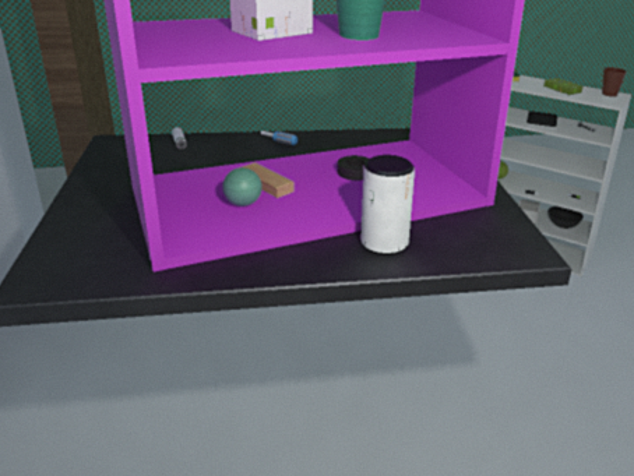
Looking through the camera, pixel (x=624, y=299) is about two hundred twenty-four centimetres away.
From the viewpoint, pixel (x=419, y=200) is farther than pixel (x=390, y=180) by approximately seventeen centimetres.
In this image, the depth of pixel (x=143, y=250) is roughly eighty-two centimetres.
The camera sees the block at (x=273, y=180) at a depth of ninety-three centimetres.
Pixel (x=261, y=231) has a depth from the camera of eighty-four centimetres.
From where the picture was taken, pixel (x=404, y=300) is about two hundred twenty-five centimetres away.
